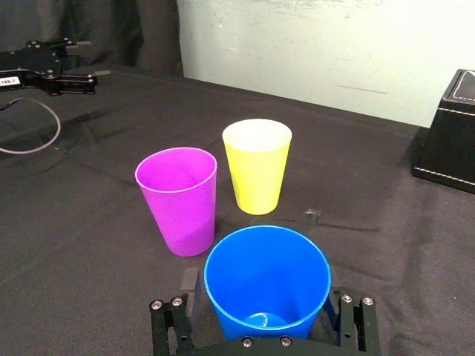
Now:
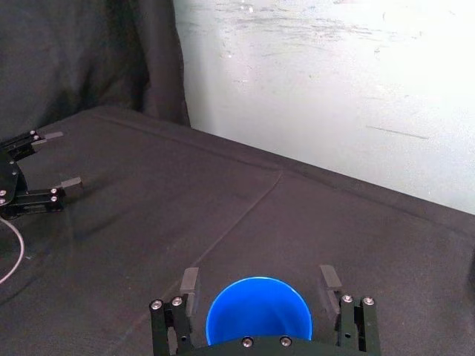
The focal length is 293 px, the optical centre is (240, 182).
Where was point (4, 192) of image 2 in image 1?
[51, 71]
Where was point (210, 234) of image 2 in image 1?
[209, 135]
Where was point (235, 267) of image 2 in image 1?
hidden
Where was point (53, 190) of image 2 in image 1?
[89, 76]
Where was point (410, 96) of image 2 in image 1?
[373, 55]
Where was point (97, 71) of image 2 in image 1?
[100, 28]
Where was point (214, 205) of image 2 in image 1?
[211, 120]
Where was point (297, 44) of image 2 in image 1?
[281, 13]
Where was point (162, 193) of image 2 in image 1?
[166, 114]
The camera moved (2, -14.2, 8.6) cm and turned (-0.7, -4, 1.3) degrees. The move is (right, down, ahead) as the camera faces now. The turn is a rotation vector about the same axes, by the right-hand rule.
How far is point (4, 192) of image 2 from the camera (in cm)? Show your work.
In image 1: (51, 71)
Lens distortion: small
With the camera's turn undone = (51, 71) rotated by (0.7, 4, -1.3) degrees = (76, 76)
Parallax in y = 76 − 192 = -116 px
Pixels from centre = 76 − 182 = -106 px
Depth = (focal length × move down − pixels from centre × move ahead) ÷ parallax = (293 × (-14.2) − (-106) × 8.6) ÷ (-116) = (-4160.6 − (-911.6)) ÷ (-116) = -3249 ÷ (-116) = 28.0 cm
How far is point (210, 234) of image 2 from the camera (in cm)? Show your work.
In image 1: (209, 135)
Lens distortion: small
With the camera's turn undone = (209, 135) rotated by (0.7, 4, -1.3) degrees = (228, 132)
Parallax in y = 132 − 234 = -102 px
Pixels from centre = 132 − 182 = -50 px
Depth = (focal length × move down − pixels from centre × move ahead) ÷ parallax = (293 × (-14.2) − (-50) × 8.6) ÷ (-102) = (-4160.6 − (-430)) ÷ (-102) = -3730.6 ÷ (-102) = 36.6 cm
